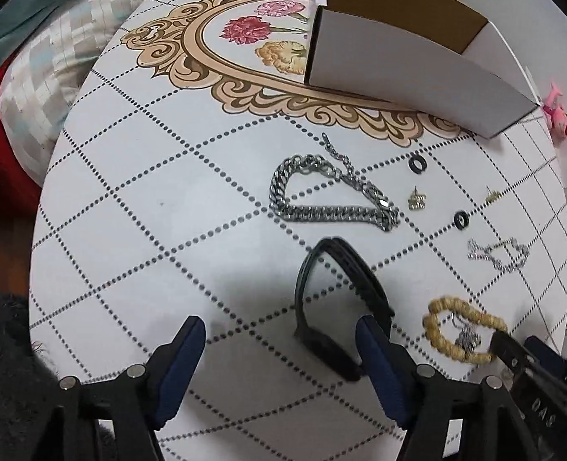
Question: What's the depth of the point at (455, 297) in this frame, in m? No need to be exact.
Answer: 0.15 meters

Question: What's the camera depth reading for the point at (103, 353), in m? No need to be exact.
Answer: 0.13 meters

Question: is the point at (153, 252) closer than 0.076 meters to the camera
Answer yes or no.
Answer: no

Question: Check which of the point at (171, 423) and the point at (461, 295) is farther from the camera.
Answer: the point at (461, 295)

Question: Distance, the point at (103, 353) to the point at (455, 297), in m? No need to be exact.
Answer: 0.25 meters

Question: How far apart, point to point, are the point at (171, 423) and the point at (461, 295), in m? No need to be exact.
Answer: 0.22 meters

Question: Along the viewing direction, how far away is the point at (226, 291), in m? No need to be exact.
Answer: 0.14 meters

